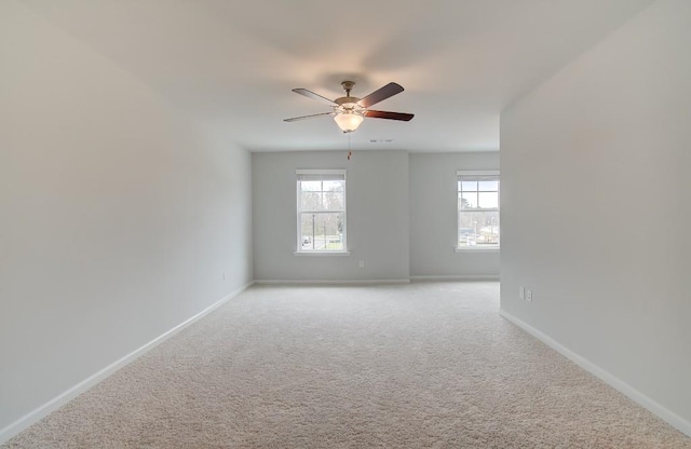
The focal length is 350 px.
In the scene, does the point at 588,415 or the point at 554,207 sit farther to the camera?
the point at 554,207

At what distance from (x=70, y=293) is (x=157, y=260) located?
3.30 feet

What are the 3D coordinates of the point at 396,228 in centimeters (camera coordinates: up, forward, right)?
(-7, 621, 92)

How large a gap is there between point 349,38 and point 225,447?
254 centimetres

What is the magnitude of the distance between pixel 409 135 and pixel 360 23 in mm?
3081

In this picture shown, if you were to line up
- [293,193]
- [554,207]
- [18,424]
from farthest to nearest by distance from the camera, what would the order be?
[293,193]
[554,207]
[18,424]

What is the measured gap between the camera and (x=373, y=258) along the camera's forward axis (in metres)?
6.25

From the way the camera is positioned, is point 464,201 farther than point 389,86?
Yes

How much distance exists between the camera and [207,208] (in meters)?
4.45

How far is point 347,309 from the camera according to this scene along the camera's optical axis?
450cm

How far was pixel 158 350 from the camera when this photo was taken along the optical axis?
10.3 ft

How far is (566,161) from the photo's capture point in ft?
9.46

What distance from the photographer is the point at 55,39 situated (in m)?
2.17

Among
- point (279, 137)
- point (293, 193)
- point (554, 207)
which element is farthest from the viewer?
point (293, 193)

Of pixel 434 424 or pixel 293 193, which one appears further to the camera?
pixel 293 193

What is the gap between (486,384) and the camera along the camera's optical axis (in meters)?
2.41

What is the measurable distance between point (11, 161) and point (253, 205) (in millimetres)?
4397

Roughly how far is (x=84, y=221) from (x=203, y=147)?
2110mm

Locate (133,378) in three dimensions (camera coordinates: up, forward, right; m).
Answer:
(-1.14, 2.57, -1.58)

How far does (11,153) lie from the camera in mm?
1896

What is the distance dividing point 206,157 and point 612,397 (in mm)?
4551

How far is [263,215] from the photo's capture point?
6.28m

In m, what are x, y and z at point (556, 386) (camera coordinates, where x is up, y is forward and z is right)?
(-1.11, 2.38, 1.45)
